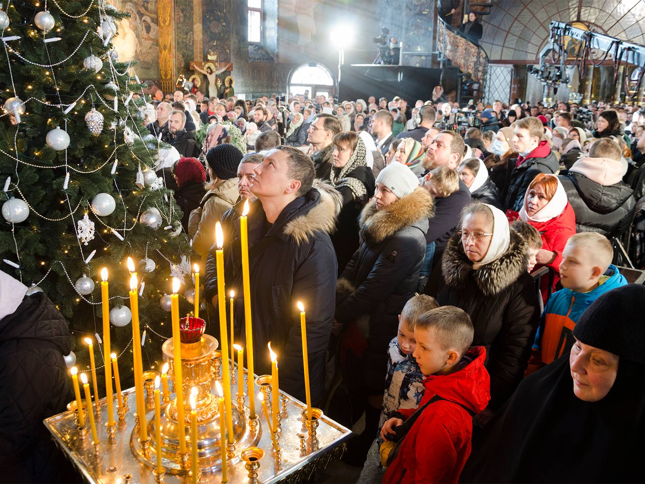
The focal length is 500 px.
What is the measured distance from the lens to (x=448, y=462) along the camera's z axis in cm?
168

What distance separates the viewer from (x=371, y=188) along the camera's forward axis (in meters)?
4.33

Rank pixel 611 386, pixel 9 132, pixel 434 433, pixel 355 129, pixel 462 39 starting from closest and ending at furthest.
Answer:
pixel 611 386 < pixel 434 433 < pixel 9 132 < pixel 355 129 < pixel 462 39

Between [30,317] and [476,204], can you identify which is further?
[476,204]

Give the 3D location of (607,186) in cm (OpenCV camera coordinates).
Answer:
(235, -46, 407)

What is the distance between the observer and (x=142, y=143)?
9.33 ft

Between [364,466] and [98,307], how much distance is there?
1659mm

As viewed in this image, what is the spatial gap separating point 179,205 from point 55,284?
5.47 feet

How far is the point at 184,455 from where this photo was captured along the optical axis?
45.7 inches

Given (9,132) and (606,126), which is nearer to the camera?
(9,132)

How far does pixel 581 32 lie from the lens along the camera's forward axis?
9.06 m

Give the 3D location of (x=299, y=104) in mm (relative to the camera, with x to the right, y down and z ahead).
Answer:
(-649, -3913, 14127)

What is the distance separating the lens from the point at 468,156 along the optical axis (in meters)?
4.75

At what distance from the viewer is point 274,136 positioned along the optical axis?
4.64 m

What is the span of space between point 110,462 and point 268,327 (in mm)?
1153

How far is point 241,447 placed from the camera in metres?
1.35

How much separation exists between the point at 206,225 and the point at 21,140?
1.34 meters

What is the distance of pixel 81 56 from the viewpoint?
251 centimetres

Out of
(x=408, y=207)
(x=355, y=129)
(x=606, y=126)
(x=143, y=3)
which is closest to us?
(x=408, y=207)

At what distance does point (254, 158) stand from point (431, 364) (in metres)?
1.90

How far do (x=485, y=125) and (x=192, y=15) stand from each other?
1382 cm

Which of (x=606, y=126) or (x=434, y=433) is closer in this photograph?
(x=434, y=433)

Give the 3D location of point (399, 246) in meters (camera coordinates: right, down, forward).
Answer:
(0.44, 0.02, 2.87)
